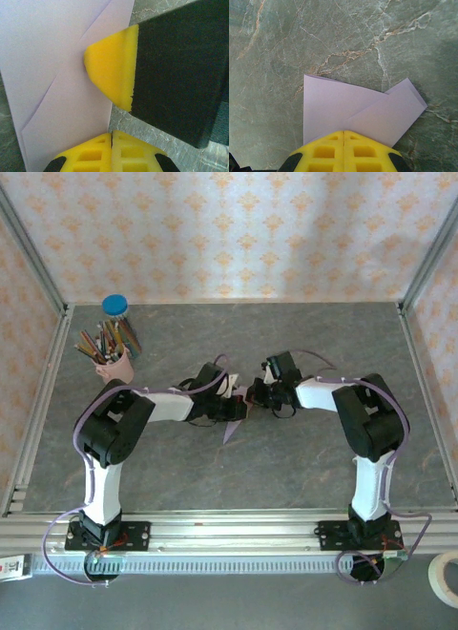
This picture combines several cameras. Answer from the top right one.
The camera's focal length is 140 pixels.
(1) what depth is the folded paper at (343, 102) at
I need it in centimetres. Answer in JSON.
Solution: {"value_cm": 9.2}
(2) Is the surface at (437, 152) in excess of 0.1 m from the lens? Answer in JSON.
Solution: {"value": false}
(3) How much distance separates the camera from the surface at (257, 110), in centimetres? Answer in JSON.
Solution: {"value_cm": 19.0}
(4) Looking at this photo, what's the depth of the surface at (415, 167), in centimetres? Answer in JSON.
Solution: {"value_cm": 6.9}
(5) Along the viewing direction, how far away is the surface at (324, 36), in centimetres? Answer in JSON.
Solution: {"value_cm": 9.8}
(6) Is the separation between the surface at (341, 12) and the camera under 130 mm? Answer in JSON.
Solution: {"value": true}
